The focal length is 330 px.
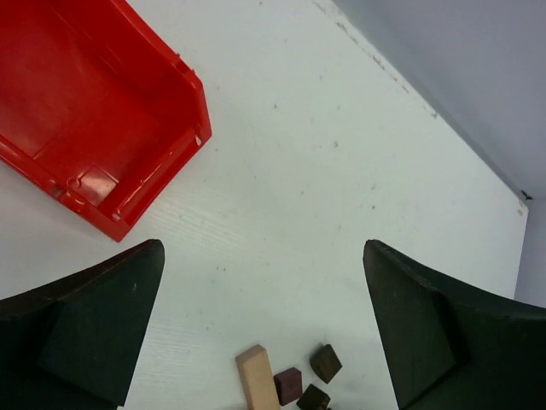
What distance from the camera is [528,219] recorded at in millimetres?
803

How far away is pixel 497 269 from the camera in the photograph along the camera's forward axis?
0.709 m

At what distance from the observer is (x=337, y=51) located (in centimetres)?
42.5

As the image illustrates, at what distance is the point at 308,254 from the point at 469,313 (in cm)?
33.5

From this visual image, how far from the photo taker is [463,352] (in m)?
0.070

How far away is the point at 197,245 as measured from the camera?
1.042 ft

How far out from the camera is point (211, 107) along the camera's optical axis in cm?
32.5

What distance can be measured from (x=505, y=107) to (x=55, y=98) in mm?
631

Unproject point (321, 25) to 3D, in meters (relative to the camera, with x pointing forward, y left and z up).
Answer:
(0.409, -0.053, 0.226)

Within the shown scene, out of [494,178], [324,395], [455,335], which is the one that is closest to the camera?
[455,335]

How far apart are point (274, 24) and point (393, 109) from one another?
0.225 meters

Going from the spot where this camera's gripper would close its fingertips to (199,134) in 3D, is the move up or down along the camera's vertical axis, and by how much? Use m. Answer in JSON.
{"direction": "up", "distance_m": 0.085}

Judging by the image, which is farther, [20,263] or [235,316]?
[235,316]

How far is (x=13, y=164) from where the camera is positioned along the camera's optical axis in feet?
0.578

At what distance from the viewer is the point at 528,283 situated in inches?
29.73

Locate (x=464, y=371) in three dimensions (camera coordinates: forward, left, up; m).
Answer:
(0.069, -0.039, -0.034)

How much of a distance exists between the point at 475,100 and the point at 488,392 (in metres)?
0.603

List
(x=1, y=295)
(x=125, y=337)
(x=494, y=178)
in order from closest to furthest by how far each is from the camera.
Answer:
(x=125, y=337) → (x=1, y=295) → (x=494, y=178)

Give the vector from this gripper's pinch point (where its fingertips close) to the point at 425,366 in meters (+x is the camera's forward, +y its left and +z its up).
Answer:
(-0.060, -0.048, -0.018)

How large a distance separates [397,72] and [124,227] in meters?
0.445

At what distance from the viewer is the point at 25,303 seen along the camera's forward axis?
7.8 cm

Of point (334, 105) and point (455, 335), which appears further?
point (334, 105)

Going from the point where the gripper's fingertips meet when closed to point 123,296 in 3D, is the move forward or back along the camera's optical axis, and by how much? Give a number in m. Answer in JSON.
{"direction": "back", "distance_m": 0.036}

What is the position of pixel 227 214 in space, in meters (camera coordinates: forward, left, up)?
(0.336, 0.052, -0.007)

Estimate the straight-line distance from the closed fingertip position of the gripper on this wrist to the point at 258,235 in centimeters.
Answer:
21.0

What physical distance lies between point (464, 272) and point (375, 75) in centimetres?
41.1

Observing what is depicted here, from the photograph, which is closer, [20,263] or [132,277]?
[132,277]
